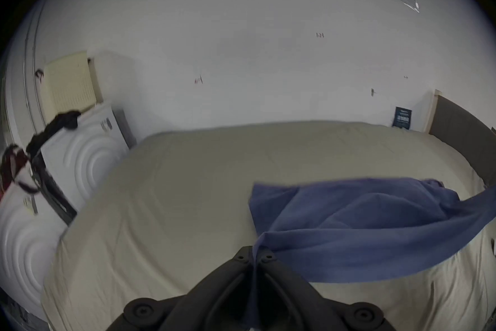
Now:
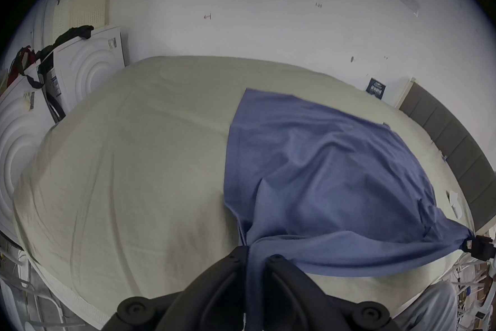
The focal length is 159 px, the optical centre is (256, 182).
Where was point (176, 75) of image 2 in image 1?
[169, 184]
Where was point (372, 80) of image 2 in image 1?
[397, 109]
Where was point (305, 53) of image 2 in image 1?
[319, 100]
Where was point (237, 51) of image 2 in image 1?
[241, 114]
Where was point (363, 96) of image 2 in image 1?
[397, 142]
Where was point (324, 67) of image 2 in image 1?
[344, 110]
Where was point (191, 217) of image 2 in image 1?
out of view
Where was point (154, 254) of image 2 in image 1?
out of view
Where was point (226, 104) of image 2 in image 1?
hidden
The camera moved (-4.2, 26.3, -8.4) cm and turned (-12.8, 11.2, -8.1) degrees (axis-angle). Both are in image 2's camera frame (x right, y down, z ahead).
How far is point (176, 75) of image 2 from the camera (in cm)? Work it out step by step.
Match in image 1: (169, 184)
Lens distortion: too large to triangulate
Depth by eye ≈ 44.5 cm
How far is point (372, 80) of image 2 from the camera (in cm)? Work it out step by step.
Match in image 1: (397, 109)
Lens distortion: too large to triangulate
Depth by eye ≈ 82.4 cm
